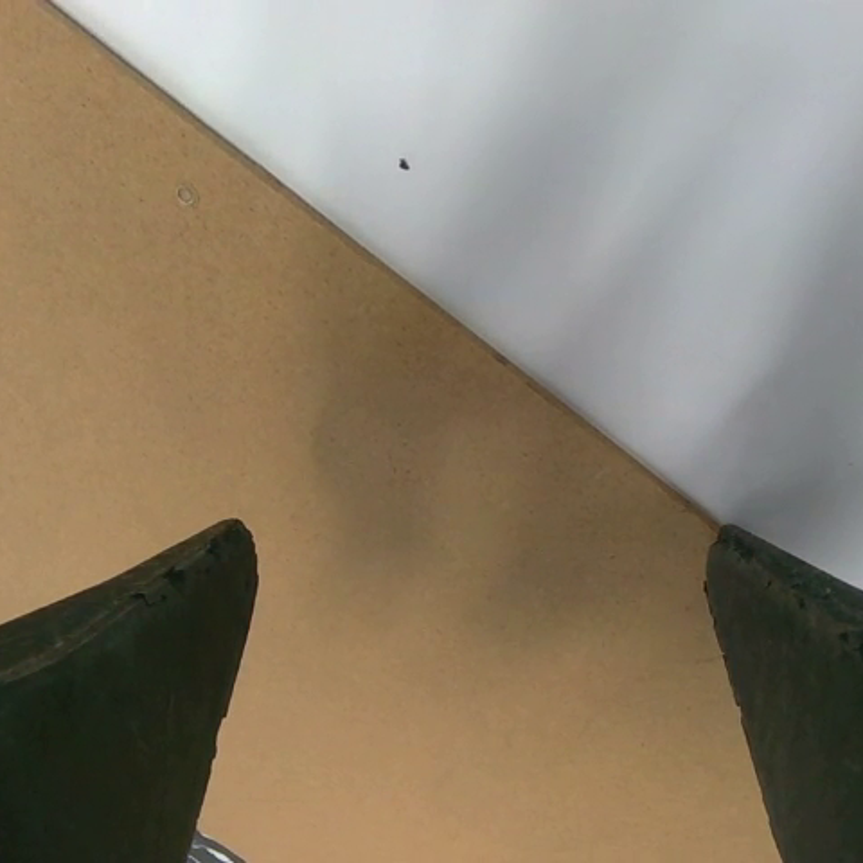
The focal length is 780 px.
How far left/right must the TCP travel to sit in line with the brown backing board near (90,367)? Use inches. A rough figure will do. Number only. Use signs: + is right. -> -4
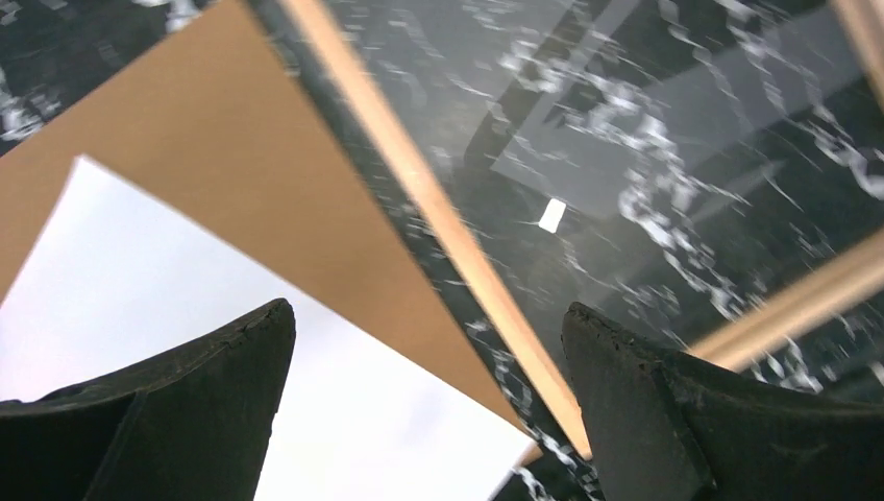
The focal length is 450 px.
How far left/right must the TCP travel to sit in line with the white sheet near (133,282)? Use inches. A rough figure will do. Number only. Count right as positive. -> -9
